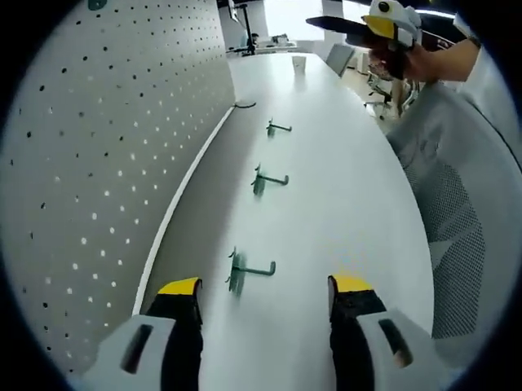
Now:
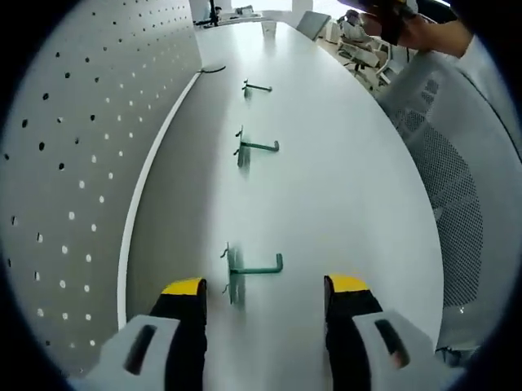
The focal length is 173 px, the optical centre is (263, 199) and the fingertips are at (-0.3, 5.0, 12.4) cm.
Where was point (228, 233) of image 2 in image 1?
[238, 241]
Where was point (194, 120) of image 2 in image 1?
[224, 155]
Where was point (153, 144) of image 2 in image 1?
[185, 176]
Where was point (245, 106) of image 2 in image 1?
[267, 144]
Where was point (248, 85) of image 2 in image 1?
[271, 124]
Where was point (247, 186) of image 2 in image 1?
[259, 209]
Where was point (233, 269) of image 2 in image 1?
[236, 267]
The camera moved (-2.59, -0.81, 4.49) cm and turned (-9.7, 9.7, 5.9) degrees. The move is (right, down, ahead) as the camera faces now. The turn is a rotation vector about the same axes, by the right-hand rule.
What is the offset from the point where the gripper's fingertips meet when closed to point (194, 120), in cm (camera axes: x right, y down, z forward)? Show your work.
Match in image 1: (224, 155)
Lens distortion: too large to triangulate
Estimated depth ≈ 20.7 cm
Right of the camera ≈ -9.5 cm
Down from the camera ≈ -10.8 cm
From the fingertips = (right, down, depth) - fingertips = (-9.5, -10.8, 20.7) - (-0.3, 5.0, 12.4) = (-9.2, -15.8, 8.3) cm
Would the fingertips close on that exact spot? no
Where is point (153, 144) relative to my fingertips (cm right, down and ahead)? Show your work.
Match in image 1: (185, 176)
Lens distortion: too large to triangulate
Estimated depth ≈ 18.1 cm
Right of the camera ≈ -14.1 cm
Down from the camera ≈ -7.0 cm
From the fingertips = (right, down, depth) - fingertips = (-14.1, -7.0, 18.1) - (-0.3, 5.0, 12.4) = (-13.8, -12.0, 5.7) cm
Would the fingertips close on that exact spot? no
